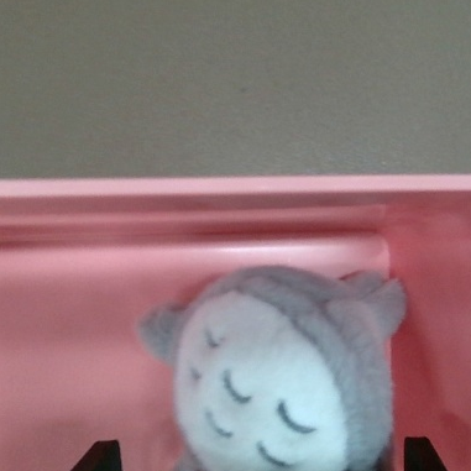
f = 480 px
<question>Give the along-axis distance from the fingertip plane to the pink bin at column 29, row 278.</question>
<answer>around 3.8 centimeters</answer>
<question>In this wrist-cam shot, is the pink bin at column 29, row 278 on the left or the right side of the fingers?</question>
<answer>left</answer>
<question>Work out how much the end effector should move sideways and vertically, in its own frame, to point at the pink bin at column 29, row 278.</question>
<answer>9.8 centimeters to the left, then 5.4 centimeters up</answer>
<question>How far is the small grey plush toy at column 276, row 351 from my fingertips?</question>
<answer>around 4.5 centimeters</answer>
